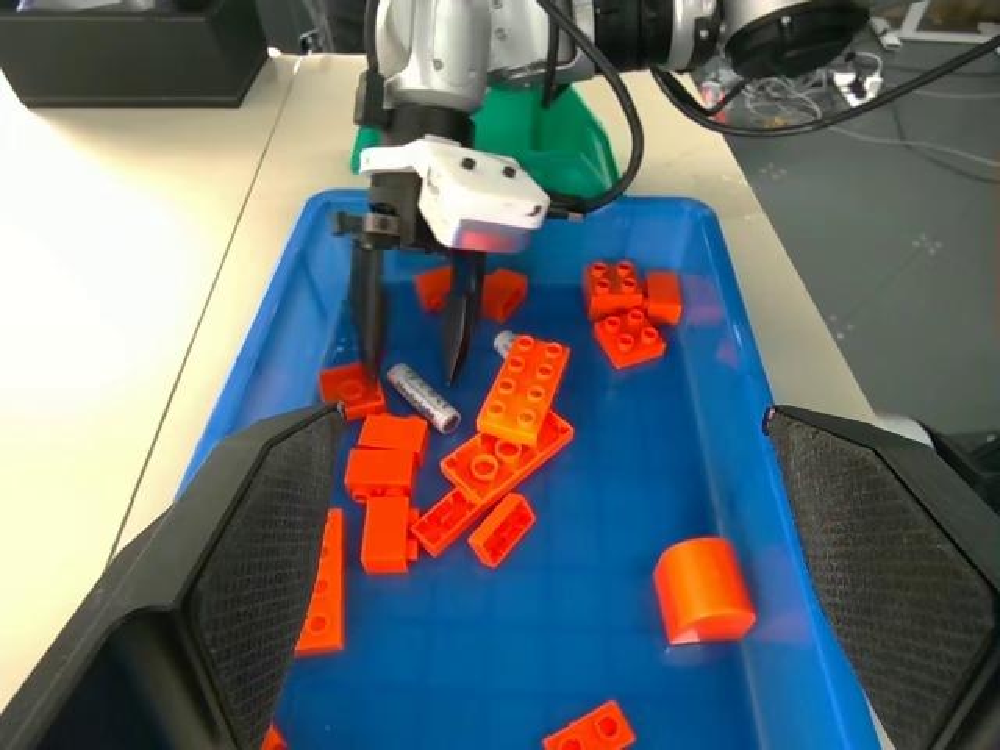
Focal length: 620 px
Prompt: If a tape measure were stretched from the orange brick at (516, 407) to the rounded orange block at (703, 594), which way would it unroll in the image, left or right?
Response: right

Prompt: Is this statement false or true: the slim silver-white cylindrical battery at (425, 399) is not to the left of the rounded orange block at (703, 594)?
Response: false

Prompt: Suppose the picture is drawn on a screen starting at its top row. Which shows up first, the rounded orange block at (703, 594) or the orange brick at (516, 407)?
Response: the orange brick

